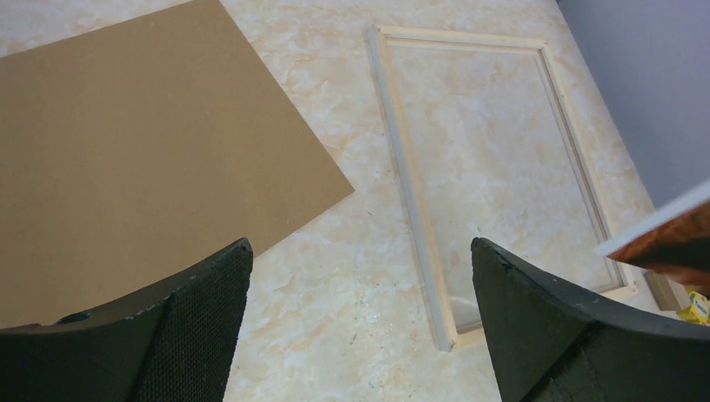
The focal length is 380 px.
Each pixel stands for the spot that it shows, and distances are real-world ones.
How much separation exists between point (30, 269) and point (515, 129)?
2.024ft

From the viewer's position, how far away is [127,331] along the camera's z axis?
7.0 cm

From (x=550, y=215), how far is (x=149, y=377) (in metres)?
0.583

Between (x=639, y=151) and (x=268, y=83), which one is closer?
(x=268, y=83)

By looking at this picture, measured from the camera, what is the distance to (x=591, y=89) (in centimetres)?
67.5

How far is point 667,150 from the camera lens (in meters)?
0.656

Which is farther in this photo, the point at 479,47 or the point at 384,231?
the point at 479,47

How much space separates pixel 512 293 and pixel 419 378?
0.360m

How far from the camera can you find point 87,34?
0.409 meters

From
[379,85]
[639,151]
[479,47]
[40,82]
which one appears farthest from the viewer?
[639,151]

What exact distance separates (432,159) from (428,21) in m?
0.240

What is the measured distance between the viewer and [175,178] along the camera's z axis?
1.295 feet

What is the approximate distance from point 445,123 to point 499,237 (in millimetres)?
178

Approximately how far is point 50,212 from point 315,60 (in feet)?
1.104

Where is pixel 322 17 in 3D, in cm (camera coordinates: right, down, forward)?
(-4.5, -25.5, 52.1)

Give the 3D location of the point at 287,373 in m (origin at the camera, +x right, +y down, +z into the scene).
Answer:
(-0.068, 0.174, 0.380)

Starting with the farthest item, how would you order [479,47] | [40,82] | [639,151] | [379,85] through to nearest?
[639,151]
[479,47]
[379,85]
[40,82]

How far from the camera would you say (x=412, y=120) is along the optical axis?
1.710 feet

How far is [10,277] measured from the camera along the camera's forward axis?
32.9 cm

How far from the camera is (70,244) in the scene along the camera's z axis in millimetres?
349

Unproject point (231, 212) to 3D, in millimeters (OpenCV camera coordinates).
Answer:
(-131, 13, 404)

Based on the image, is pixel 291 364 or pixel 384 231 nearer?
pixel 291 364

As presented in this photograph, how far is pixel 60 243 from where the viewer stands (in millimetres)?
347
